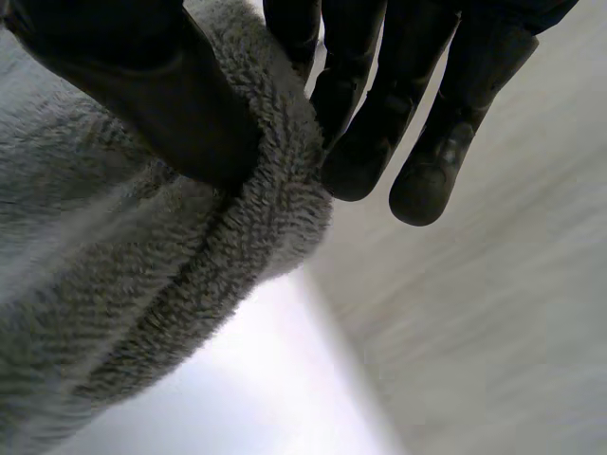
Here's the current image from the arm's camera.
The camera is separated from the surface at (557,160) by 22 inches.
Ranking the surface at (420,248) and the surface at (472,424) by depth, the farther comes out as the surface at (420,248).
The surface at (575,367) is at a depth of 19 inches.
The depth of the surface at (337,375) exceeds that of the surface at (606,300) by 4 inches.
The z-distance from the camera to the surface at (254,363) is 19 inches.
